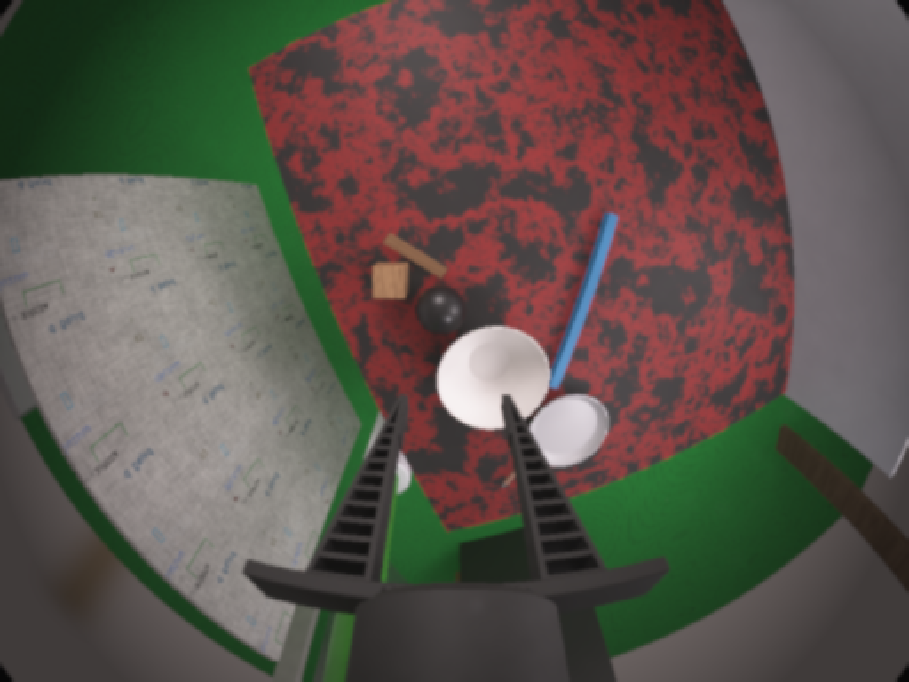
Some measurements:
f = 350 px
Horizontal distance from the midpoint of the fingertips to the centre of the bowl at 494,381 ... 0.128 metres
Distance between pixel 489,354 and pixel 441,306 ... 0.126 metres
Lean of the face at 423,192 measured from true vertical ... 90°
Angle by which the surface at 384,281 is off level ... 0°
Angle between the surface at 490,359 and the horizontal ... 0°
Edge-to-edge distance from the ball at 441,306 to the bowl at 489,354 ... 0.016 metres
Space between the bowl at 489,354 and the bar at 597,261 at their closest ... 0.045 metres
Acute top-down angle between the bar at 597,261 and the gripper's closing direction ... 75°
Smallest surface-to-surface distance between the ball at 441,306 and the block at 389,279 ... 0.016 metres
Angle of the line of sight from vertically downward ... 20°
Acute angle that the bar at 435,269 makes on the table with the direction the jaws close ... 33°
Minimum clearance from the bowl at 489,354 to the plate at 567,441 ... 0.059 metres
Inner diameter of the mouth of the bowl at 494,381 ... 0.147 metres
